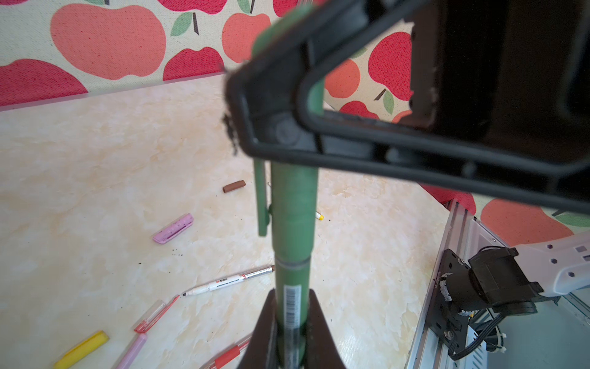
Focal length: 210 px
Tell me how far it is between the spot at pixel x=373, y=336 and the spot at pixel x=419, y=327. Report lengths in inches. No need to be exact.
=> Roughly 4 inches
The spot at pixel x=216, y=49 — depth, in inches? No need to be exact.
=> Roughly 23 inches
Depth of the spot at pixel x=74, y=29 from the viewer, in inches? No need to be exact.
=> Roughly 14 inches
